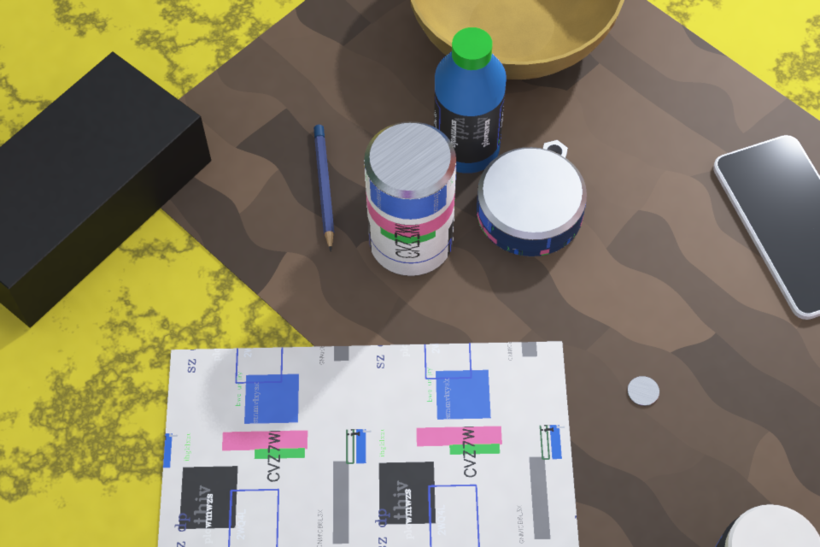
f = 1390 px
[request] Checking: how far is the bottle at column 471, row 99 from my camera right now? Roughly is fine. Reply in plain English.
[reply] Relative to the camera, the bottle at column 471, row 99 sits at a depth of 1045 mm.
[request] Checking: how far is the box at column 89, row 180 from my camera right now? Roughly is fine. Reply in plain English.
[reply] Relative to the camera, the box at column 89, row 180 sits at a depth of 1051 mm.
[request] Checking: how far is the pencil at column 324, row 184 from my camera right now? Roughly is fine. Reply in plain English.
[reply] Relative to the camera, the pencil at column 324, row 184 sits at a depth of 1116 mm.
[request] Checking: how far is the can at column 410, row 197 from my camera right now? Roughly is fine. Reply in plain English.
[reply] Relative to the camera, the can at column 410, row 197 sits at a depth of 979 mm.
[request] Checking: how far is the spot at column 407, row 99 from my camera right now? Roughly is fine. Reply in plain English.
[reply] Relative to the camera, the spot at column 407, row 99 sits at a depth of 1165 mm.
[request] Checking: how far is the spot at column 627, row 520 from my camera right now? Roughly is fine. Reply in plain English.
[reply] Relative to the camera, the spot at column 627, row 520 sits at a depth of 987 mm.
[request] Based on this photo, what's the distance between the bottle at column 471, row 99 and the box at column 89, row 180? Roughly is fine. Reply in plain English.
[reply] The segment joining the bottle at column 471, row 99 and the box at column 89, row 180 has a length of 295 mm.
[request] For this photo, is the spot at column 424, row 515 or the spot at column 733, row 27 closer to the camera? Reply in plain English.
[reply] In this photo, of the spot at column 424, row 515 and the spot at column 733, row 27, the one closer to the camera is the spot at column 424, row 515.
